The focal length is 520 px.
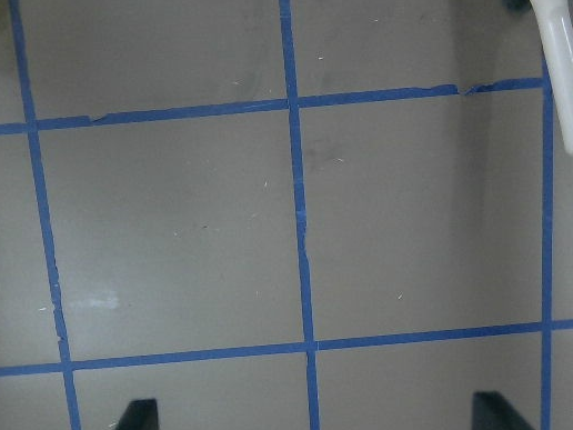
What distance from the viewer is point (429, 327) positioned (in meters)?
0.519

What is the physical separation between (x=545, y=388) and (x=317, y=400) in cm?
23.6

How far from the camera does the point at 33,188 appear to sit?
48.2cm

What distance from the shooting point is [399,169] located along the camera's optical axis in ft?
1.618

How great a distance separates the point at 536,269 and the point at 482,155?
0.128 m

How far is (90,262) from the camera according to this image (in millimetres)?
495

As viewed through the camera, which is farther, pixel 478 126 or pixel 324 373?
pixel 324 373

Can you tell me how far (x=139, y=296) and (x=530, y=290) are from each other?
38.7 cm

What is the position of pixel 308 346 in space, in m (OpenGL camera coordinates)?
(0.022, -0.132, -0.517)

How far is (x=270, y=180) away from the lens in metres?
0.490

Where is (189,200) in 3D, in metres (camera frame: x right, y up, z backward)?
(-0.093, 0.014, -0.490)

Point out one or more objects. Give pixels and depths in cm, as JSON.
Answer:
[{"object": "brush handle", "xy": [565, 55], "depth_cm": 41.2}]

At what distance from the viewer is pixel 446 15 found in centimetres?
47.3

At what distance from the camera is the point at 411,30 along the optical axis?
47.4 cm

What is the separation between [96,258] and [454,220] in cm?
34.9

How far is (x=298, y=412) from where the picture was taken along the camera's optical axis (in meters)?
0.528

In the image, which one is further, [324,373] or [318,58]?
[324,373]
